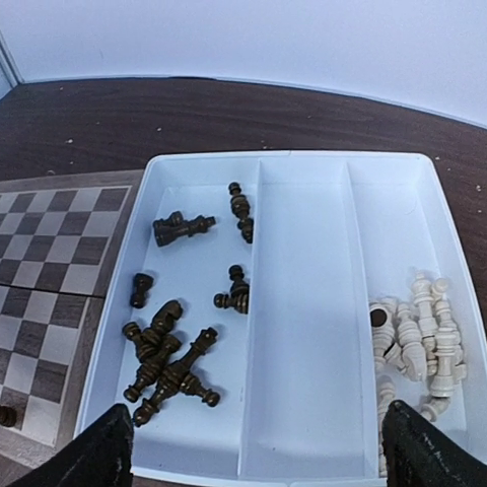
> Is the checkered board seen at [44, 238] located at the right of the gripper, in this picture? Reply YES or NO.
NO
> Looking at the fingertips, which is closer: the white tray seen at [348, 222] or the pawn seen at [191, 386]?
The pawn
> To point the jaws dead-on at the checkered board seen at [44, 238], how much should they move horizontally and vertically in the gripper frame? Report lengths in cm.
Left: 20.5 centimetres, then down: 2.8 centimetres
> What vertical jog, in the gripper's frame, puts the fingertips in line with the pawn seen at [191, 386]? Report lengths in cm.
Down: 9.0 centimetres
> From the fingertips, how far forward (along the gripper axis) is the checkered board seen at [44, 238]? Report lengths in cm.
20.4 centimetres
